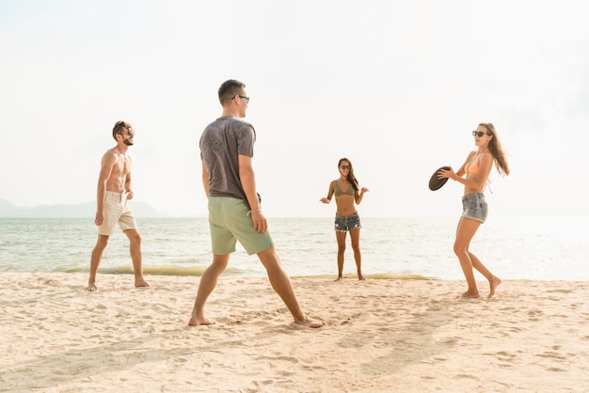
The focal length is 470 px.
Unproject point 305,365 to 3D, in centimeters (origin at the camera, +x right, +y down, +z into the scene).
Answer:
(9, 133, 366)

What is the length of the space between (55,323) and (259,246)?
2627mm

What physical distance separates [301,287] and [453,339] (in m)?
3.80

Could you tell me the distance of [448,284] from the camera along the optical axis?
835cm

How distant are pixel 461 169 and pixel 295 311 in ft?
11.5

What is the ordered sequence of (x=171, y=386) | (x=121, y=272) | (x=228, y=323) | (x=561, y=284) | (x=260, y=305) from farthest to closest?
(x=121, y=272)
(x=561, y=284)
(x=260, y=305)
(x=228, y=323)
(x=171, y=386)

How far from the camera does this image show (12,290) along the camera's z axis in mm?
7246

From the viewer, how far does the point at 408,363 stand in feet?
12.2

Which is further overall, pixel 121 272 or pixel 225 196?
pixel 121 272

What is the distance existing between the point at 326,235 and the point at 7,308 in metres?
37.6

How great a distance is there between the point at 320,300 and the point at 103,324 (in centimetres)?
291

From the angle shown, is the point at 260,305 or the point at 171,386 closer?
the point at 171,386

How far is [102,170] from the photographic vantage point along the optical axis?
6906 mm

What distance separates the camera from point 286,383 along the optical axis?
3281mm

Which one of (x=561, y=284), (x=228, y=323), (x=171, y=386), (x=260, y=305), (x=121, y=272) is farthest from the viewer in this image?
(x=121, y=272)

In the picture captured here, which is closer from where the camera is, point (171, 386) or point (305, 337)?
point (171, 386)

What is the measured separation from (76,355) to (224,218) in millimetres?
1732

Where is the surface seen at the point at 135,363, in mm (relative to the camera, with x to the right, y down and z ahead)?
(-1293, 1354, 3771)

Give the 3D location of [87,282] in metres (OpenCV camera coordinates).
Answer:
(-3.63, 1.52, 8.19)

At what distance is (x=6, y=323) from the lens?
517 cm

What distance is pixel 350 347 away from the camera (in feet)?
13.7

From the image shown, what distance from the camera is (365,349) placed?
4.12 meters

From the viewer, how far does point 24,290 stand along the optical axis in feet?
24.1
